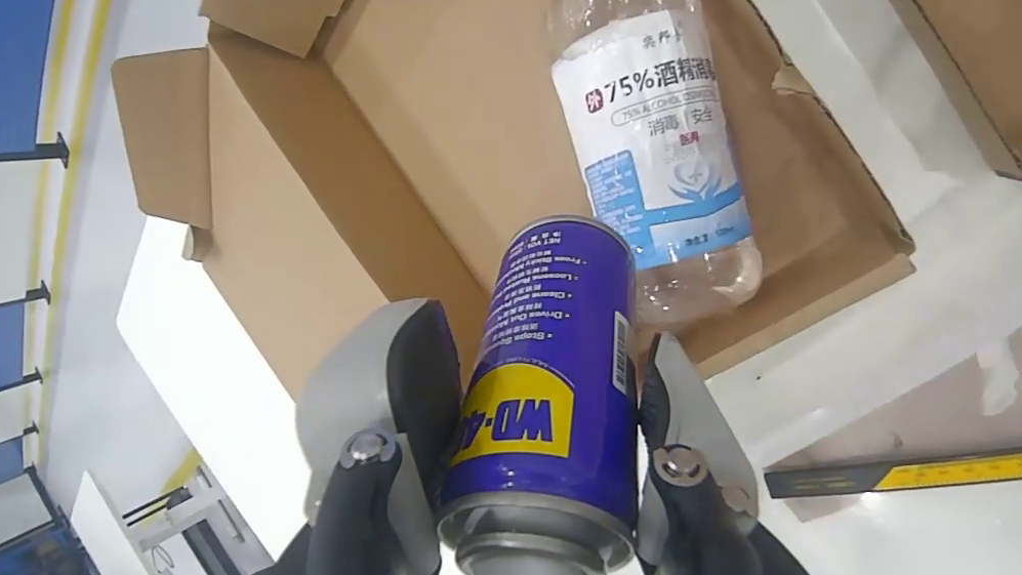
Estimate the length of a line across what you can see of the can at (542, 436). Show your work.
True size ≈ 4.1 cm
Endpoints: (458, 436), (636, 436)
Size in pixels = 636 − 458 = 178 px
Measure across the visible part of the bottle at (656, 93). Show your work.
True size ≈ 6.1 cm
Endpoints: (563, 115), (717, 79)
Size in pixels = √((717 − 563)² + (115 − 79)²) = 158 px
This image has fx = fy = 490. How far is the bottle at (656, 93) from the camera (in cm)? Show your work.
Depth = focal length × true size ÷ size in pixels = 490 × 6.1 ÷ 158 = 18.9 cm
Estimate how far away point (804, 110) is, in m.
0.207
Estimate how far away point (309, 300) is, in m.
0.359
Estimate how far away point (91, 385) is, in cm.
338.8
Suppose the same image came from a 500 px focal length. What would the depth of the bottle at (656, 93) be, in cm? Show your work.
Depth = focal length × true size ÷ size in pixels = 500 × 6.1 ÷ 158 = 19.3 cm
